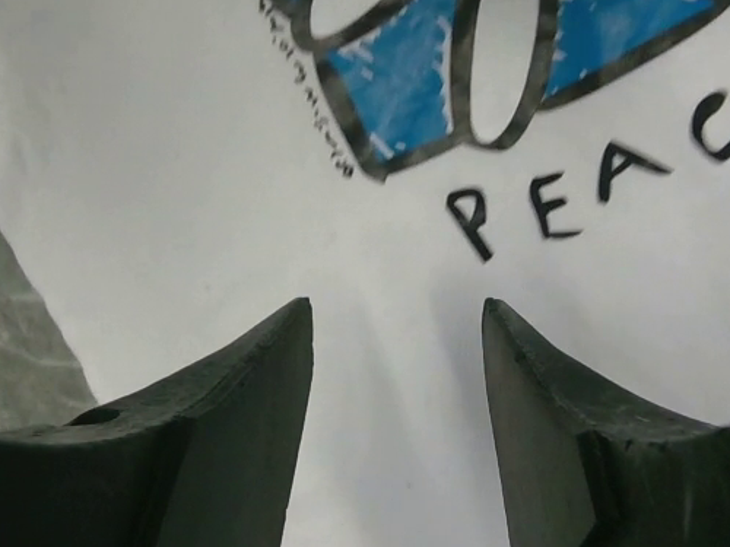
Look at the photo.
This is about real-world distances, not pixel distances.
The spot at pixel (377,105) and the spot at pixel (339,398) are 11.6 cm apart.
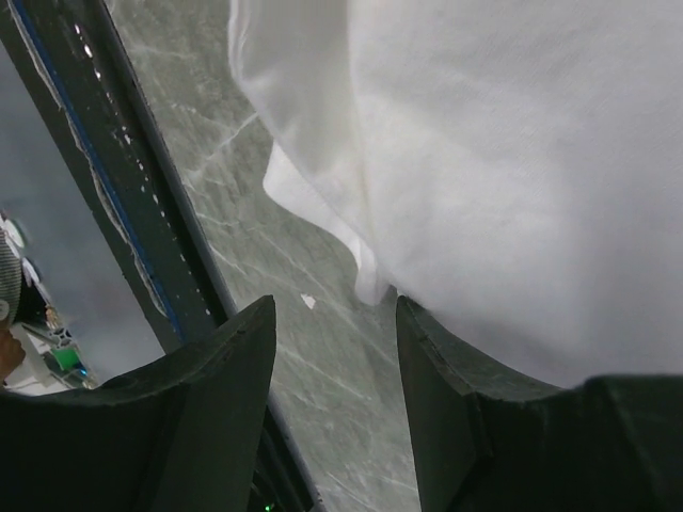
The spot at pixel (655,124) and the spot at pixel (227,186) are 17.5 cm apart.
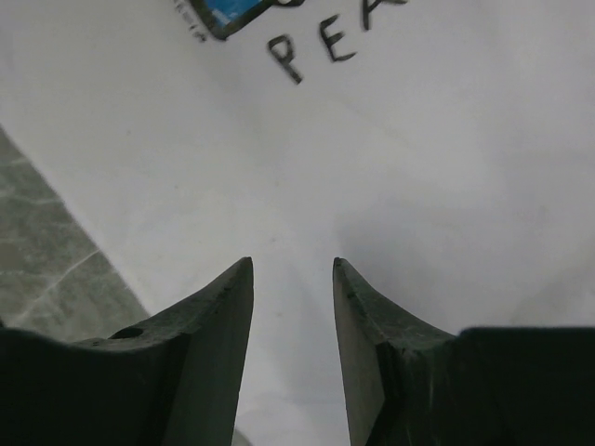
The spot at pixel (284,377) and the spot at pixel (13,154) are 24.3 cm apart.
